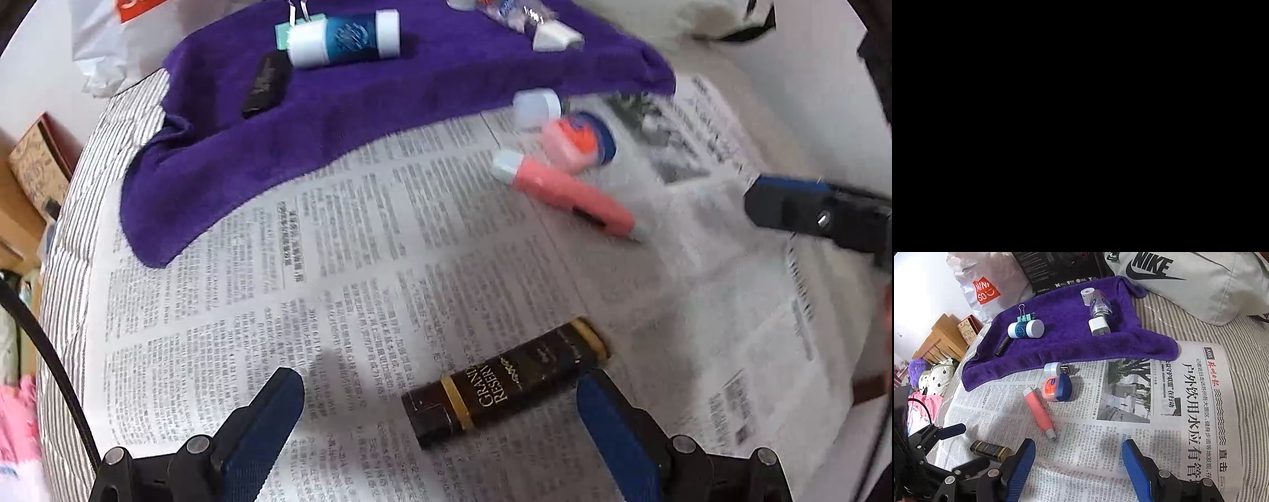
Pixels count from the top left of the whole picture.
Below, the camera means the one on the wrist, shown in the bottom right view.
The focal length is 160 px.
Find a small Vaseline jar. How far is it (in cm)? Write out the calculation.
Pixel: (1056, 388)
Edges: (1041, 388), (1072, 387)
Apparent size = √((1072 - 1041)² + (388 - 387)²) = 31 px
Real size ≈ 4.0 cm
Depth = focal length × real size / apparent size = 160 × 4.0 / 31 = 20.6 cm
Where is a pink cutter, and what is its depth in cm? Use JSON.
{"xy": [1039, 413], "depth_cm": 19.6}
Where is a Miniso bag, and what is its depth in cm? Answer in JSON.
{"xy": [985, 283], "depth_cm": 28.6}
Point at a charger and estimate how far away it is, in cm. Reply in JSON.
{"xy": [1098, 327], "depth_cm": 20.5}
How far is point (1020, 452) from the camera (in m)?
0.10
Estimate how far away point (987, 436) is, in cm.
21.8
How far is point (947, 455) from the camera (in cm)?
23.0
